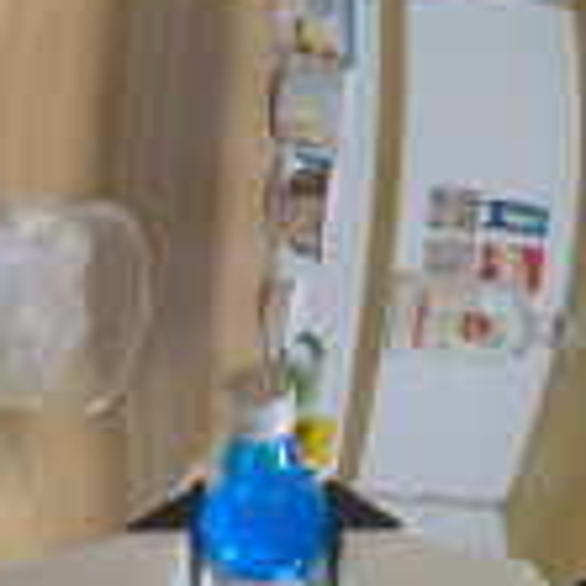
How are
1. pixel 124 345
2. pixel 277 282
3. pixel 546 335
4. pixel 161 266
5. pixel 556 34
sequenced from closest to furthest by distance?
pixel 124 345 < pixel 546 335 < pixel 161 266 < pixel 277 282 < pixel 556 34

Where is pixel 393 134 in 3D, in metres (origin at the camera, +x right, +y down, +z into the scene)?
(0.038, -0.058, 0.161)

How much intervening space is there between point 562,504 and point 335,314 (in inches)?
72.82

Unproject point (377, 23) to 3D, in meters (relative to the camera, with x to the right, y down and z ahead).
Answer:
(0.399, -1.182, 1.774)

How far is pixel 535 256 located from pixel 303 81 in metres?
1.732

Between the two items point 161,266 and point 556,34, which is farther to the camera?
point 556,34

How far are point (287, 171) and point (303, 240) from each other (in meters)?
0.171

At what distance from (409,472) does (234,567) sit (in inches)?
94.05

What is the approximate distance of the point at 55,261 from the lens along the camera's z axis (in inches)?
5.06

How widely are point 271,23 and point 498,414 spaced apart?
210.5cm

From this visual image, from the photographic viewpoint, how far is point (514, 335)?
0.614 feet

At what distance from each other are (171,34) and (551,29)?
210.9 cm

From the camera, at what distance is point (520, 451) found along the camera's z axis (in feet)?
6.874

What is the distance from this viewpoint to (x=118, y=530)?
11.66 inches

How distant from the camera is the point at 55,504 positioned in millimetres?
220

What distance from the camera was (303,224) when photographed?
22.39 inches

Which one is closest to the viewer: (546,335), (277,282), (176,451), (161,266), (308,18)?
(546,335)

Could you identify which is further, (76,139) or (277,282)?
(277,282)

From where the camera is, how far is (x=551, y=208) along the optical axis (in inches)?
71.50

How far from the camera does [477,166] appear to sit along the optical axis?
1.842 metres

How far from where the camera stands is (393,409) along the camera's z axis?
2168 mm

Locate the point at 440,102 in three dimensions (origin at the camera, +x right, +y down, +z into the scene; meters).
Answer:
(0.655, -0.809, 1.808)
